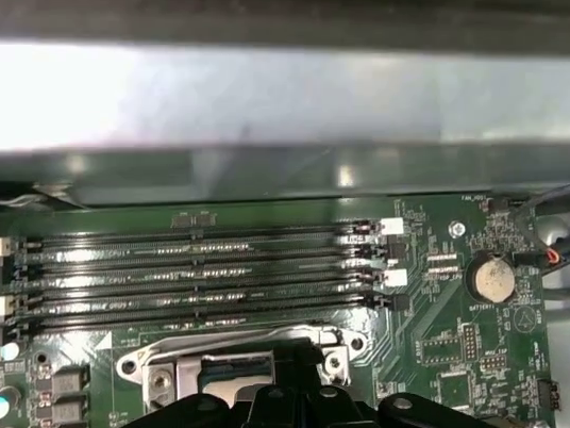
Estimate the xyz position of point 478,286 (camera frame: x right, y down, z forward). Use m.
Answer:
(0.086, 0.032, 0.192)

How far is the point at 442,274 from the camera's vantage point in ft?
0.643

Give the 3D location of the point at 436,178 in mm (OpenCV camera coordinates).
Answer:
(53, -13, 150)

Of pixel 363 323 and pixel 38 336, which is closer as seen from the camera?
pixel 38 336

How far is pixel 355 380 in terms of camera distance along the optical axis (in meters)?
0.184

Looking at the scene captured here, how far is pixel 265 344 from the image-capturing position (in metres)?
0.174

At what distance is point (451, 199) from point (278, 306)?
9.4 cm

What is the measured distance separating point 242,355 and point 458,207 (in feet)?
0.388

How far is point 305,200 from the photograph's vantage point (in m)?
0.175

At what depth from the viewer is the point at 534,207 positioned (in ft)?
0.678

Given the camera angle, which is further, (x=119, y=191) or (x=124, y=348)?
(x=124, y=348)

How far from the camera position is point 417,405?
0.110 m

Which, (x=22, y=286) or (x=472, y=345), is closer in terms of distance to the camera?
(x=22, y=286)

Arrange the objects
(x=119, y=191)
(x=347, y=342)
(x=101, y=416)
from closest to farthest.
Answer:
(x=119, y=191) < (x=101, y=416) < (x=347, y=342)

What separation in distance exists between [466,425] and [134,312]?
4.77 inches

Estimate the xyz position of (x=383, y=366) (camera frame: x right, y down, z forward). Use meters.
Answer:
(0.043, 0.067, 0.187)

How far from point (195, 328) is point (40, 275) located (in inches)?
2.45

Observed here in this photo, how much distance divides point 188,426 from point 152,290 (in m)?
0.077

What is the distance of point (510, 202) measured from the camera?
0.203 metres

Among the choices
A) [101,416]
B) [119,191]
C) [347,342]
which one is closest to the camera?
[119,191]

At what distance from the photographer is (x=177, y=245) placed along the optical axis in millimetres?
169

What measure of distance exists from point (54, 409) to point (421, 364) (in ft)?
0.494

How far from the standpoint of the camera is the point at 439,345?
194 millimetres
